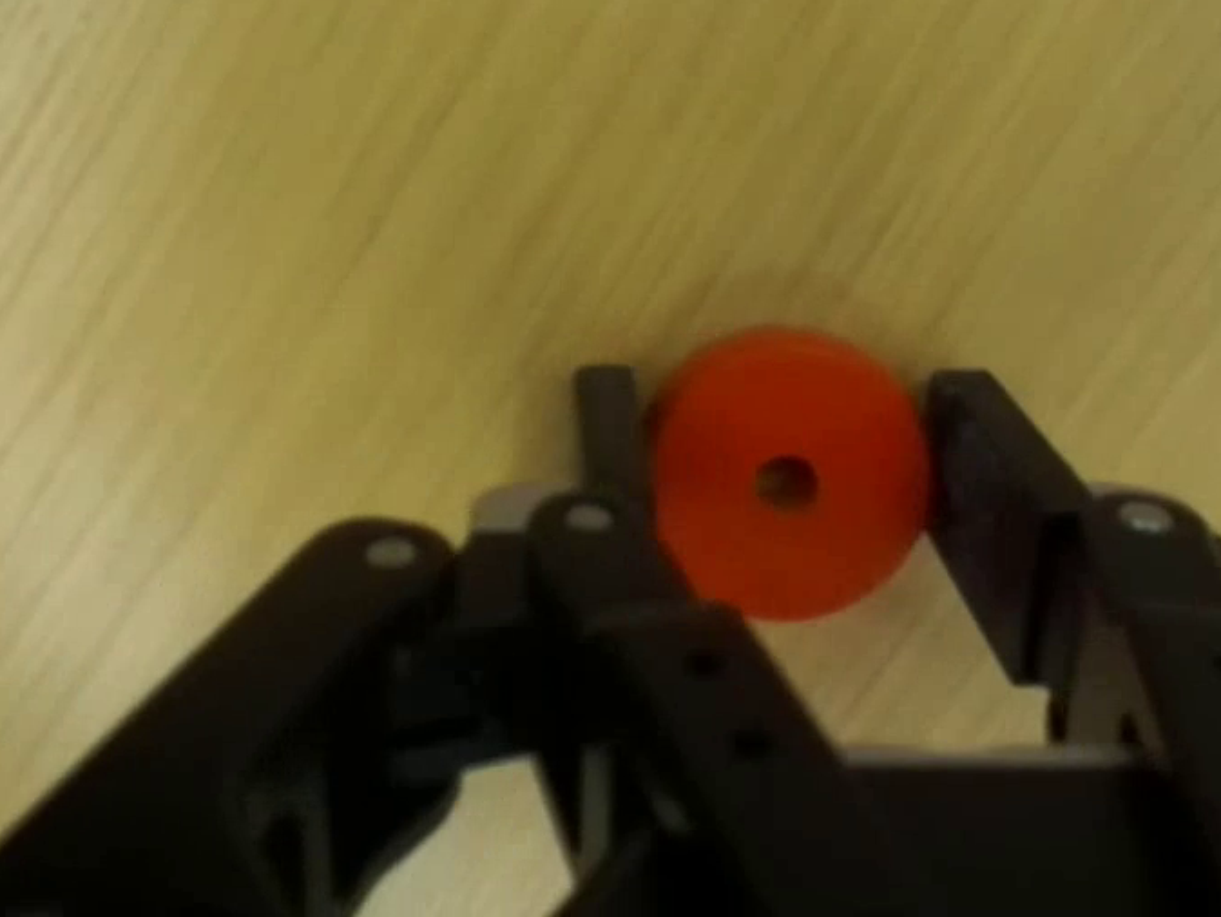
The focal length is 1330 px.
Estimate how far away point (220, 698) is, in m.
0.10
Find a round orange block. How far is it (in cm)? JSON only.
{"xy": [787, 424], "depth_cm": 15.4}
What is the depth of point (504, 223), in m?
0.17
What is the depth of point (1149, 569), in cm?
11.7
